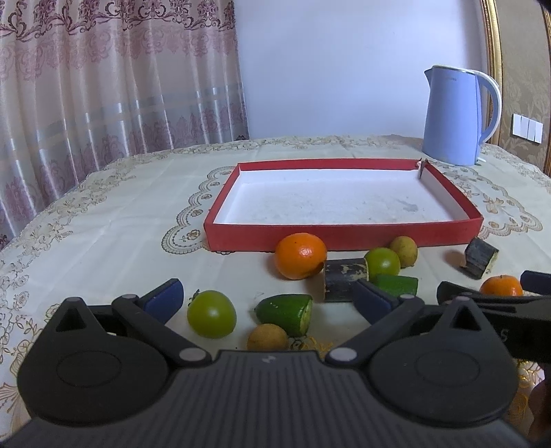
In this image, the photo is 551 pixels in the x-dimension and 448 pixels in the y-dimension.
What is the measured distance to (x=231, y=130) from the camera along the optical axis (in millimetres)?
1362

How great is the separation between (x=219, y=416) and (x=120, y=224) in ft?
1.209

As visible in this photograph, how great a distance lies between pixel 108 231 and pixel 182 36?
101.7 centimetres

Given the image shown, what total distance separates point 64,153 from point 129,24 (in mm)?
595

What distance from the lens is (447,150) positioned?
0.476 meters

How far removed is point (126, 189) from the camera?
1.532ft

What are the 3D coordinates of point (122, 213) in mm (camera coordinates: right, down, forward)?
(-240, -8, 371)

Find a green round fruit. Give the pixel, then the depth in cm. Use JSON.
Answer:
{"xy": [212, 313], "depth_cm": 16.5}

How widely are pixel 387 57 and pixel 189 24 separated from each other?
941 millimetres

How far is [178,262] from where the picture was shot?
258 mm

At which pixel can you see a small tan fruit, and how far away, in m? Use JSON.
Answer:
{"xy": [267, 337], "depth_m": 0.148}

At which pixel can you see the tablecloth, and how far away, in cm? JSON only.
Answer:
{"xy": [102, 234], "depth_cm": 31.7}

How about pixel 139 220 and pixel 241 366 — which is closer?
pixel 241 366

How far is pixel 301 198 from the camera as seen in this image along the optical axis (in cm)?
35.6

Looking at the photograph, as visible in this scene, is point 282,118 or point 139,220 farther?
point 282,118

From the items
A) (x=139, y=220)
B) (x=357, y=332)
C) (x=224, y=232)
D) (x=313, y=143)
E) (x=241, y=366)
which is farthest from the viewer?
(x=313, y=143)

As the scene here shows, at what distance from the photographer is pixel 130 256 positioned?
0.890 ft

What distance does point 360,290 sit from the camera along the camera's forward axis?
0.398ft

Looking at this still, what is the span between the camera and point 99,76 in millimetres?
659

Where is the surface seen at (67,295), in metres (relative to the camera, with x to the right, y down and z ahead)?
(-0.222, 0.085, 0.209)
